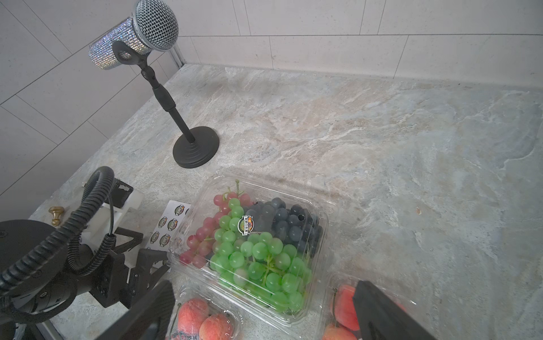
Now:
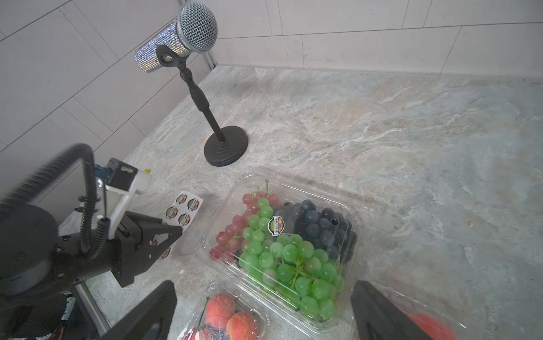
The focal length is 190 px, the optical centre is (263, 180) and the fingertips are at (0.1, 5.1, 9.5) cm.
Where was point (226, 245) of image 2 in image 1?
[197, 249]
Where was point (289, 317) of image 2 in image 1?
[261, 314]
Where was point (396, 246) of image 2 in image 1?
[358, 237]
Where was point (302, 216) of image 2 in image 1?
[272, 214]
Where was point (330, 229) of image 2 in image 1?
[298, 225]
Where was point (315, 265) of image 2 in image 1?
[284, 261]
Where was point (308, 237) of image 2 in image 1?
[278, 234]
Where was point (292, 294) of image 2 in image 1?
[263, 291]
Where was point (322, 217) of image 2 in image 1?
[291, 213]
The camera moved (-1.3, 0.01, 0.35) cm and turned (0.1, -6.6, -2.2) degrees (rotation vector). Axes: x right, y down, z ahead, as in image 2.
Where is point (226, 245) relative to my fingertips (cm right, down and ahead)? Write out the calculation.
In image 1: (197, 249)
Lens distortion: small
With the camera's turn undone = (197, 249) rotated by (-0.1, 6.6, 2.2) degrees = (218, 245)
Disparity in x = 218 - 226 = -8 px, too small to triangulate
Depth: about 28.4 cm
Right of the camera: about -5.5 cm
Down from the camera: about 9.0 cm
From the fingertips = (right, down, depth) - fingertips = (-5.5, 9.0, 28.4) - (0.1, 5.1, 9.5) = (-5.6, 3.9, 18.9) cm
Would the fingertips close on that exact spot? no
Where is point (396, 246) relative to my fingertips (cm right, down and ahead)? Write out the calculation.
In image 1: (358, 237)
Lens distortion: small
With the camera's turn undone = (358, 237) rotated by (-0.1, 6.6, 2.2) degrees = (385, 246)
Disparity in x = 385 - 396 = -11 px
Pixels from centre = 385 - 263 = 122 px
Depth = (focal length * move right - pixels from centre * move ahead) / disparity = (190 * (-1.3) - 122 * 0.35) / (-11) = (-247 - 42.7) / (-11) = -289.7 / (-11) = 26.3 cm
Right of the camera: about 18.4 cm
Down from the camera: about 8.6 cm
From the fingertips = (right, down, depth) - fingertips = (18.4, 8.6, 26.3) - (0.1, 5.1, 9.5) = (18.3, 3.5, 16.8) cm
Would the fingertips close on that exact spot? no
